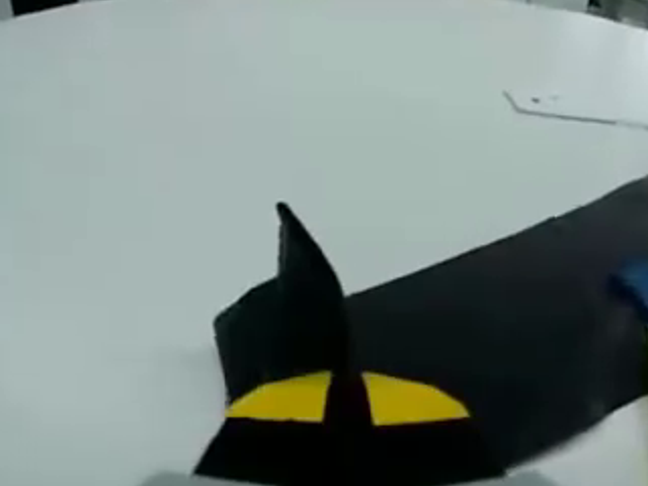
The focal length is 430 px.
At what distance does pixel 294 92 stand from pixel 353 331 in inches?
11.24

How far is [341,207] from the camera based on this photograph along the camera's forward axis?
28.7 centimetres

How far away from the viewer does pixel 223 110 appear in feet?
1.271

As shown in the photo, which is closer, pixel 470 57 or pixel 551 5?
pixel 470 57

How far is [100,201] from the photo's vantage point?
0.951 feet

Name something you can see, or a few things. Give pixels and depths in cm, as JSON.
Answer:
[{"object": "large white table", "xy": [39, 248], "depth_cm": 25.4}, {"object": "thin white strip", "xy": [596, 112], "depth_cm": 40.8}, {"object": "black sheet", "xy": [484, 329], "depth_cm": 20.8}]

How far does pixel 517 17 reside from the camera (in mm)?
704

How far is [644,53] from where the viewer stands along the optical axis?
24.75 inches

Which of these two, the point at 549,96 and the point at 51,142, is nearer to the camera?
the point at 51,142

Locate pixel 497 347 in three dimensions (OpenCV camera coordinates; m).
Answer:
(0.086, 0.054, 0.199)

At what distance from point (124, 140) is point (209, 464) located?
1.144ft

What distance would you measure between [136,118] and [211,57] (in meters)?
0.166

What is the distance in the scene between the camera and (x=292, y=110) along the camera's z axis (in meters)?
0.387

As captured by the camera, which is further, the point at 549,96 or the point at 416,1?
the point at 416,1

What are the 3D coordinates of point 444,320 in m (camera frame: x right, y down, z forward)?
(0.062, 0.042, 0.216)

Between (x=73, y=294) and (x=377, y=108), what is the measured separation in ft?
1.006

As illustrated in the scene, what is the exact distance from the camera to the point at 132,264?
0.812 feet

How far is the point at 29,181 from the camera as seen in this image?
30.9cm
